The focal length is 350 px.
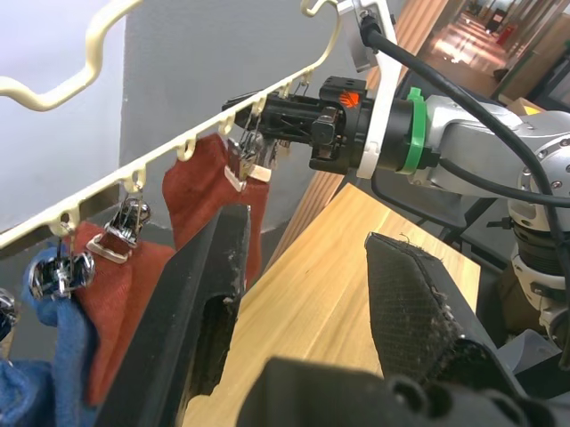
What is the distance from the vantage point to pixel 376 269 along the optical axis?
96mm

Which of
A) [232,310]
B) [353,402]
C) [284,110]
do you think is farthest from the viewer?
[284,110]

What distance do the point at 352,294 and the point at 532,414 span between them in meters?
0.453

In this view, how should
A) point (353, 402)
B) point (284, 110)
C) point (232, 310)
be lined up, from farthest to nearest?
1. point (284, 110)
2. point (232, 310)
3. point (353, 402)

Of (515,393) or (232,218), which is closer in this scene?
(515,393)

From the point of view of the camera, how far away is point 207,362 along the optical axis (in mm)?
66

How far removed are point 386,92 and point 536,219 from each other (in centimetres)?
13.9

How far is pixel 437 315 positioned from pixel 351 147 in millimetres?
175

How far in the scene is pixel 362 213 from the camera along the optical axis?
0.615 m

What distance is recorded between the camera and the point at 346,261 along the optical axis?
53.4 centimetres

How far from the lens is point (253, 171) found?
0.236 metres

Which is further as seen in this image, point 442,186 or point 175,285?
point 442,186

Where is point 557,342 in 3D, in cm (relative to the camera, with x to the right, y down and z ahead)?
(22.4, 10.5, 28.6)

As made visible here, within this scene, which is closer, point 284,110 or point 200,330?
point 200,330

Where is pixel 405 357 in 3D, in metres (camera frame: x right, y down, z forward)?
(0.025, 0.030, 0.072)

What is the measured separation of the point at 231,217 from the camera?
8.5cm

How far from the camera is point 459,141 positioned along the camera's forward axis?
229 mm

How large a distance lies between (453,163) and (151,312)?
0.228 m

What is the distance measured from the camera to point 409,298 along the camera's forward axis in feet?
0.248

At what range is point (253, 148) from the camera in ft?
0.747

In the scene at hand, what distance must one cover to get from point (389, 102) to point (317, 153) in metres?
0.056

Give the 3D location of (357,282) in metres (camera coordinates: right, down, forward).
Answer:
(0.104, 0.099, 0.507)

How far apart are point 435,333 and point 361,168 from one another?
178 millimetres
